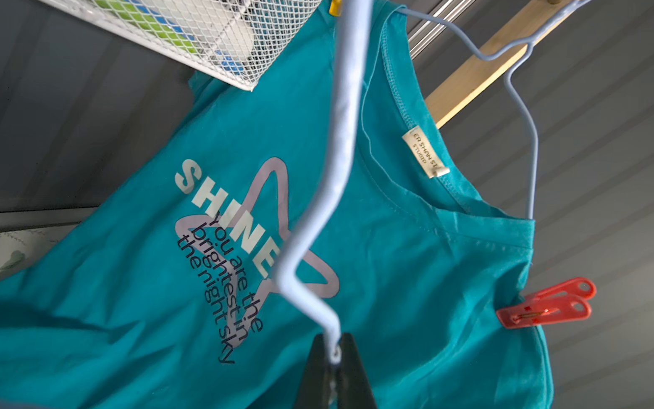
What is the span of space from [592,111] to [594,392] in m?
0.432

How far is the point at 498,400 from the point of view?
0.615 feet

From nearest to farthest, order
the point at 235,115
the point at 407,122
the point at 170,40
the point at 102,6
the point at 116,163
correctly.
the point at 102,6 → the point at 170,40 → the point at 407,122 → the point at 235,115 → the point at 116,163

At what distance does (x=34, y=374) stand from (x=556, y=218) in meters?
0.694

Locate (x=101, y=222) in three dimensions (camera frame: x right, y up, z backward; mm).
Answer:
(-252, -18, -322)

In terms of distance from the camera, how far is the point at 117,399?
0.923 ft

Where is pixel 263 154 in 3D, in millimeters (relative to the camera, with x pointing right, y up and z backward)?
(-61, 47, -275)

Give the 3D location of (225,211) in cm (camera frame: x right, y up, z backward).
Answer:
(-10.4, -0.6, -29.5)

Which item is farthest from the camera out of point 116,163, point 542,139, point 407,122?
point 542,139

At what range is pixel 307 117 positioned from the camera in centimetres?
25.8

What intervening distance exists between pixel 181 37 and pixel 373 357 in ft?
0.837

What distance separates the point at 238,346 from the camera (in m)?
0.294

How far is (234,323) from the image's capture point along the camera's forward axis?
29.9cm

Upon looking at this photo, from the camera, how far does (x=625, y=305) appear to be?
447 mm

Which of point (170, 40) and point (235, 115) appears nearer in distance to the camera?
point (170, 40)

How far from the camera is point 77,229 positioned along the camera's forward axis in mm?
328

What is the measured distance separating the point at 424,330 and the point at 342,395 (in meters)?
0.165

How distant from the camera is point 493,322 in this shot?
0.201 metres

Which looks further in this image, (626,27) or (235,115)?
(626,27)

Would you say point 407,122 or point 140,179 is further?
point 140,179

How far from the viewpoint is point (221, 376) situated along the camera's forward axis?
28.8 cm

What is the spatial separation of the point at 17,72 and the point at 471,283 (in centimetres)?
41.8

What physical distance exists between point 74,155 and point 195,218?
20.6cm
